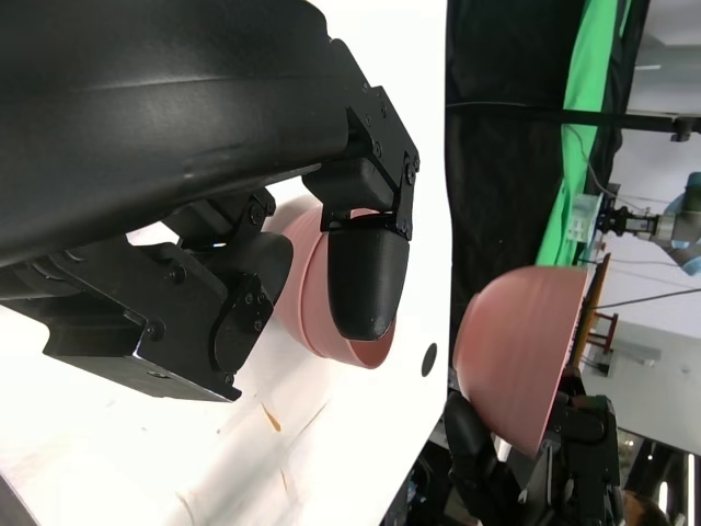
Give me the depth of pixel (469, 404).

25.0 centimeters

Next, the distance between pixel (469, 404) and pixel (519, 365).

4.2 centimeters

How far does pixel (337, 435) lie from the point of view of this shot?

49.7 centimeters

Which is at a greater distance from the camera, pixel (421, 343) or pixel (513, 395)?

pixel (421, 343)

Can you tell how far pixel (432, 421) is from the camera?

80.6 centimeters

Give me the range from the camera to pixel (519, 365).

22.7 centimeters

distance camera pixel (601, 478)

20.4 centimeters

